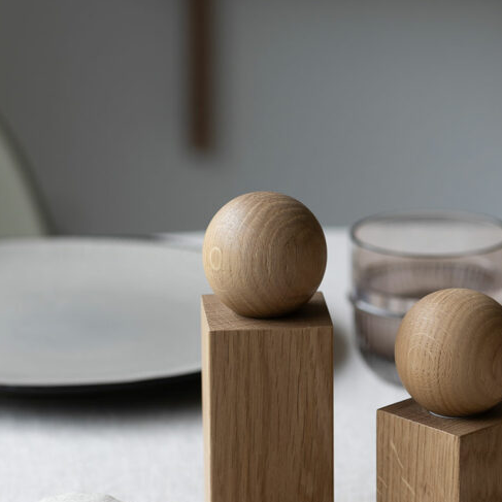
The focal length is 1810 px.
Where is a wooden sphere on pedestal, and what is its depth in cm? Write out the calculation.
Position in the image: (458, 352)
Endpoints: (452, 289), (463, 415)
Size in the image = sqrt((463 - 452)**2 + (415 - 289)**2) = 126 px
True size ~ 5.0 cm
Depth = focal length * true size / size in the image = 1810 * 5.0 / 126 = 71.8 cm
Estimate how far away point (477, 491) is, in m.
0.715
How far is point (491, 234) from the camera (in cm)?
101.2
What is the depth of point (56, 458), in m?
0.846
